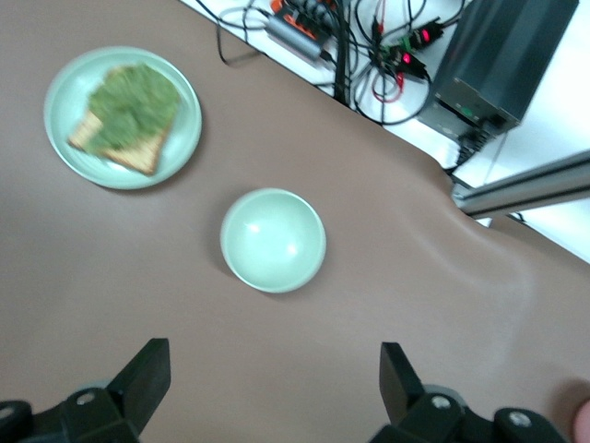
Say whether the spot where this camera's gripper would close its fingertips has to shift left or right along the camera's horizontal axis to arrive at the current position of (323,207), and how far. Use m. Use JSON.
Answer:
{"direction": "right", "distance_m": 0.049}

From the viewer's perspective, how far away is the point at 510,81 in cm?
50.3

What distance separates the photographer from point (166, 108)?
490 millimetres

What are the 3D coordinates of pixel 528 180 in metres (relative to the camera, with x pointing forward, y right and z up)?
(0.442, 0.288, 0.056)

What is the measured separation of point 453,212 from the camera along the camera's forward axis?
58.1 cm

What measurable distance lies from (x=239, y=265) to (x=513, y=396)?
0.479 metres

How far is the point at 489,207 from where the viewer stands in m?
0.527

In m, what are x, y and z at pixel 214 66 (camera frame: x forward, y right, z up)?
(0.542, -0.127, 0.241)

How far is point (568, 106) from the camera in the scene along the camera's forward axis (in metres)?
0.655

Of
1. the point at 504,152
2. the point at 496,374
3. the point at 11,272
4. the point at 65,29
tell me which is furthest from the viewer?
the point at 504,152

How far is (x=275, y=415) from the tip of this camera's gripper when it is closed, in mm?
389

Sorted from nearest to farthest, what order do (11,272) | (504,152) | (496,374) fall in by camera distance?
(11,272) → (496,374) → (504,152)

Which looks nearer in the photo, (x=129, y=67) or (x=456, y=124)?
(x=129, y=67)

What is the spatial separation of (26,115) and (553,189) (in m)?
0.678

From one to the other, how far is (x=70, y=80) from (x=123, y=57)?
78 mm

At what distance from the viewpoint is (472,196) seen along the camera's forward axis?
556 millimetres

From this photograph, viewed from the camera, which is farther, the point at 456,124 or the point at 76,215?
the point at 456,124

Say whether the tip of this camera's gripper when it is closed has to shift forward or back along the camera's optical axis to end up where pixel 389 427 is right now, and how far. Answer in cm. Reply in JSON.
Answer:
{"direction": "back", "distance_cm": 7.8}

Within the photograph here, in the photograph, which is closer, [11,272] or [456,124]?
[11,272]

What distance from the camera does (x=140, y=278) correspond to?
19.16 inches

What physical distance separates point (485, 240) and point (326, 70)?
380 millimetres

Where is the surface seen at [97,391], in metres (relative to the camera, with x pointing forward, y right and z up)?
(0.109, -0.062, -0.051)

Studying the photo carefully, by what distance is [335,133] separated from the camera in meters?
0.563

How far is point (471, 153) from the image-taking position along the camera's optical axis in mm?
578

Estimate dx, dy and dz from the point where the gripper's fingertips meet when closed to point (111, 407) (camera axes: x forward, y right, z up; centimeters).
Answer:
(-6.4, -4.3, 1.1)

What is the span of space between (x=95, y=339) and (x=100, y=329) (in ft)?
0.042

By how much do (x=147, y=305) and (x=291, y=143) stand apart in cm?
31.2
